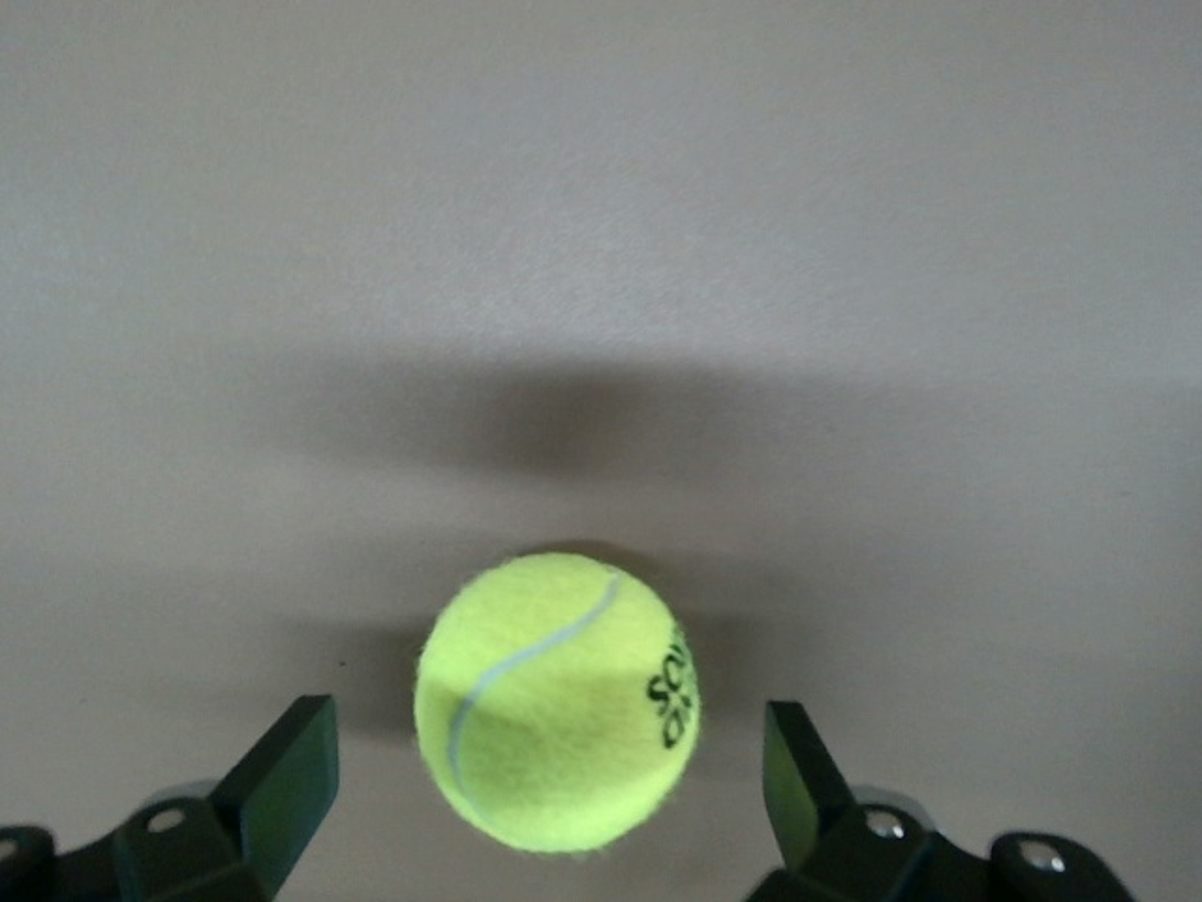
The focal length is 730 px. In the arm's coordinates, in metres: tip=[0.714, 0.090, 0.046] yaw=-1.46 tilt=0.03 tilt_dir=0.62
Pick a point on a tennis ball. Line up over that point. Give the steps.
Tennis ball: at (558, 699)
Where the gripper would land: (557, 718)
Offset right in the image: about 0.002 m
Offset up in the image: about 0.013 m
Image right, in the arm's axes = (cos(yaw), sin(yaw)) = (cos(-1.46), sin(-1.46)) = (0.111, -0.994)
Image up, in the arm's axes = (-sin(yaw), cos(yaw)) = (0.994, 0.111)
Move = offset right * image right + offset up * image up = 0.002 * (0.111, -0.994) + 0.013 * (0.994, 0.111) = (0.013, -0.001) m
Target = tip + move = (0.714, 0.090) + (0.013, -0.001) = (0.727, 0.089) m
Distance to move = sqrt(0.013^2 + (-0.001)^2) = 0.013 m
Already lined up (within 0.02 m)? 0.013 < 0.02, so yes
